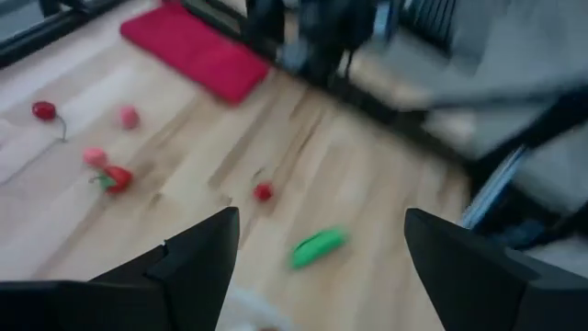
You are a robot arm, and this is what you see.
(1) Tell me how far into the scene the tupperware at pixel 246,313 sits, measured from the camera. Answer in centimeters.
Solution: Roughly 34.2 centimetres.
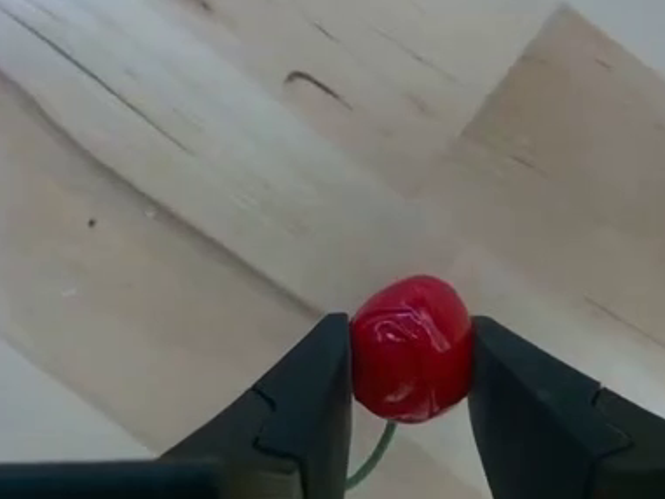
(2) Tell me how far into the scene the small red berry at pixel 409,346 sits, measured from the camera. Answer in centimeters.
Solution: Roughly 9.4 centimetres.
